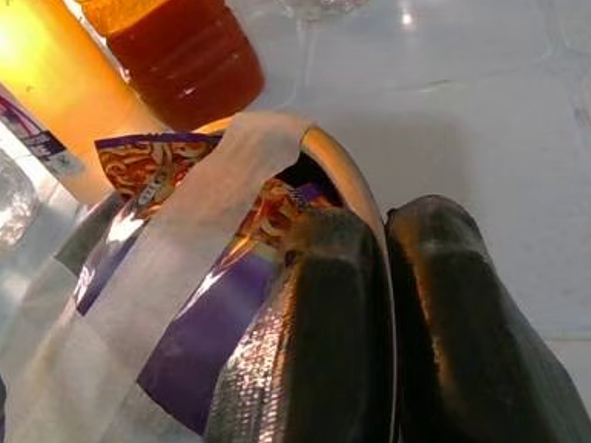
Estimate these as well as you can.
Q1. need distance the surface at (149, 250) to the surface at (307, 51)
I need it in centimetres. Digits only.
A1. 17.9

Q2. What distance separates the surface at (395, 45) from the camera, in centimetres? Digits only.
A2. 26.3

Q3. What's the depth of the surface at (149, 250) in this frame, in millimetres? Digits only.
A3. 142

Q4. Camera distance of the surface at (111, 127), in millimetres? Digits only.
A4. 262

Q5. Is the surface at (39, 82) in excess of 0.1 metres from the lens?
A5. yes

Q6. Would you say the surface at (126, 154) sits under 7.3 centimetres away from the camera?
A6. no

